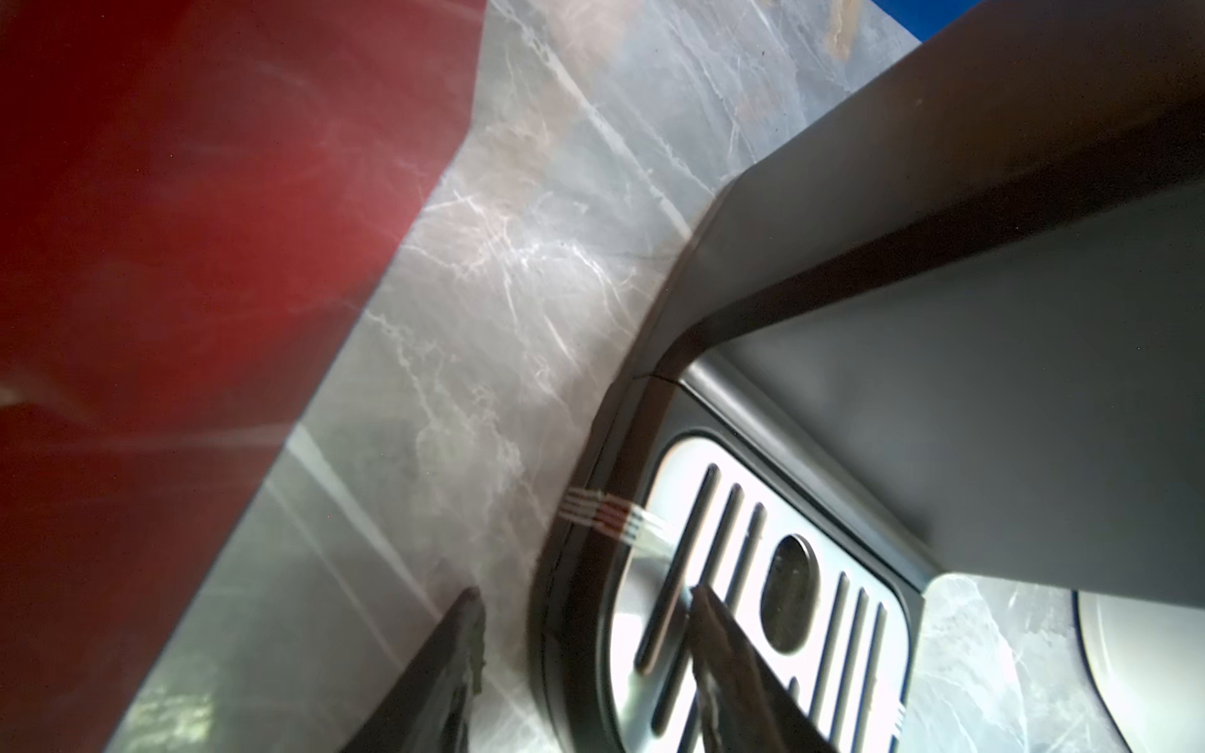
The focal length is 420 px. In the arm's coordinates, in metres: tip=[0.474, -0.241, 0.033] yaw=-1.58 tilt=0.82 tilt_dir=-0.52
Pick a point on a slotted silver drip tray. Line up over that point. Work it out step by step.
Slotted silver drip tray: pixel (847, 665)
Spot straight below the gripper: (591, 608)
Error right in the picture: about 0.086 m
Error up in the picture: about -0.025 m
Picture right, in the arm's axes = (cos(yaw), sin(yaw)) = (cos(-1.58), sin(-1.58)) = (-0.009, -1.000)
Picture up, in the arm's axes = (-sin(yaw), cos(yaw)) = (1.000, -0.009)
Move = error right * picture right + error up * picture up = 0.086 * (-0.009, -1.000) + (-0.025) * (1.000, -0.009) = (-0.026, -0.086) m
Target = tip + move = (0.474, -0.241) + (-0.026, -0.086) = (0.448, -0.327) m
Distance to move = sqrt((-0.026)^2 + (-0.086)^2) = 0.090 m
Lined up already (within 0.02 m)? 0.090 >= 0.02, so no
